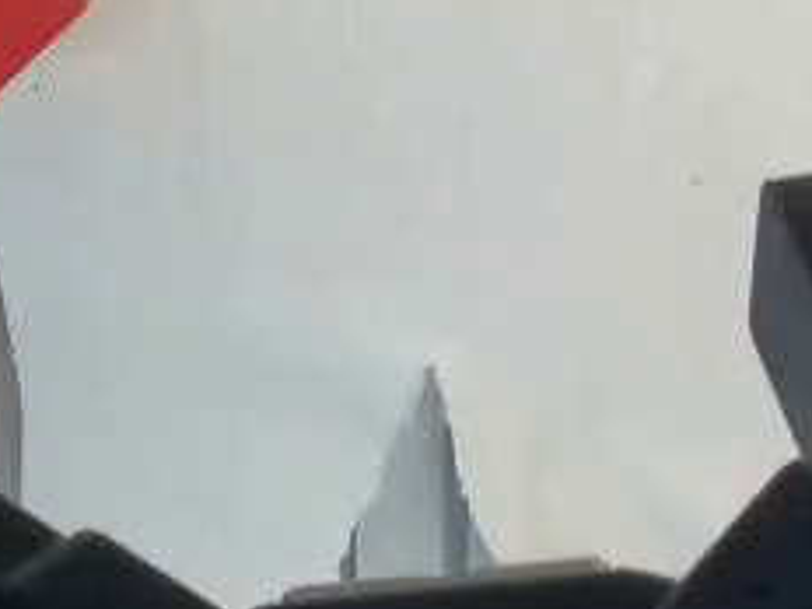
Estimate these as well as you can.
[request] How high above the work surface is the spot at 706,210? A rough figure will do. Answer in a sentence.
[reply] Measured up from the work surface, the spot at 706,210 is at 0 in.
